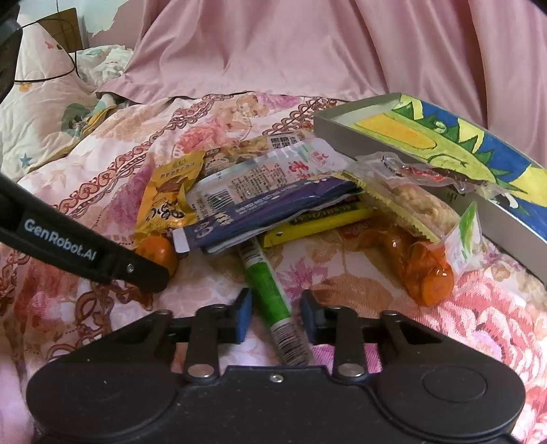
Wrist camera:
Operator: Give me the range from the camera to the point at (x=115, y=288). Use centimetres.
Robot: About 14.5 cm
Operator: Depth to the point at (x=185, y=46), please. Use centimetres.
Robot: About 43.5 cm
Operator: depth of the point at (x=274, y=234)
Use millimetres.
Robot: About 185 mm
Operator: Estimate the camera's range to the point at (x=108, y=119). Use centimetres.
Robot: About 35.6 cm
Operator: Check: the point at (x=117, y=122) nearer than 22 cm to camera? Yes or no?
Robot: No
